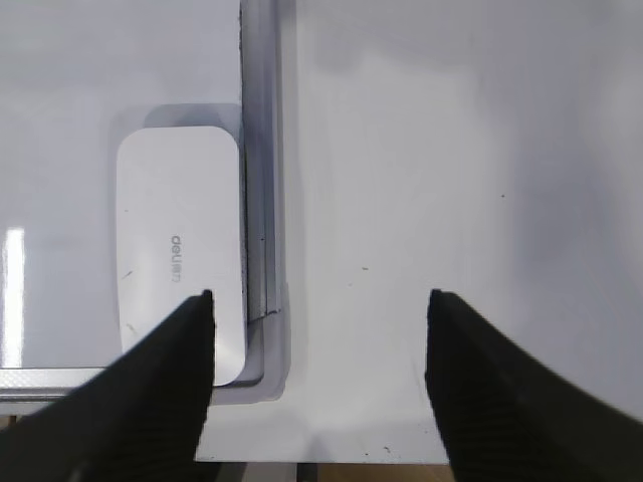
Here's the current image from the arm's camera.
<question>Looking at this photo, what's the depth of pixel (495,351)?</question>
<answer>9 centimeters.</answer>
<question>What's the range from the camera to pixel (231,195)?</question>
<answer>The depth is 24 centimeters.</answer>
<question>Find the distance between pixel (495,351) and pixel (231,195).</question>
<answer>I get 18 centimeters.</answer>
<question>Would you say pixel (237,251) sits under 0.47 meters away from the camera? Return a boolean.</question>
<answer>true</answer>
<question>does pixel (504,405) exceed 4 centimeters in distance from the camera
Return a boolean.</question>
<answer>true</answer>
